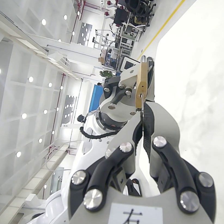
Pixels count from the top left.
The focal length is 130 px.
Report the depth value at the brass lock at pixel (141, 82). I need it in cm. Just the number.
13.4

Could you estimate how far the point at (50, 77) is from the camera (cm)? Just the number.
572.2

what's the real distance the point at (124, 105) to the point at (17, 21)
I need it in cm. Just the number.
488.3

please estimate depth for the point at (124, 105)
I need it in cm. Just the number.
20.5

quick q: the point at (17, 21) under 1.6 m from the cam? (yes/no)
No

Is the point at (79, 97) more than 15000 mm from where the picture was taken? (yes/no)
No

